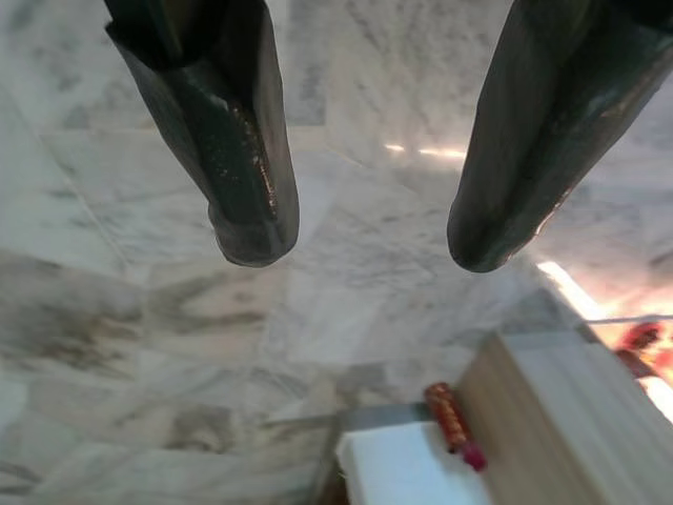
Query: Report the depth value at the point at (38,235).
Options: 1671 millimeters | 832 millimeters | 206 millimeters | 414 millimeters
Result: 832 millimeters
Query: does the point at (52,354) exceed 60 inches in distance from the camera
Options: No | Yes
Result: No
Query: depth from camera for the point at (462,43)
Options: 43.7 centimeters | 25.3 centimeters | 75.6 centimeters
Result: 75.6 centimeters
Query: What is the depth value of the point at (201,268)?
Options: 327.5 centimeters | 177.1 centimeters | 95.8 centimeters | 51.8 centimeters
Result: 95.8 centimeters
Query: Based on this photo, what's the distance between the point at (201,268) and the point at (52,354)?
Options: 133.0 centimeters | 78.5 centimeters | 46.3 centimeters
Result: 46.3 centimeters
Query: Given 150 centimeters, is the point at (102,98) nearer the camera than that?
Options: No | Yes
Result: Yes
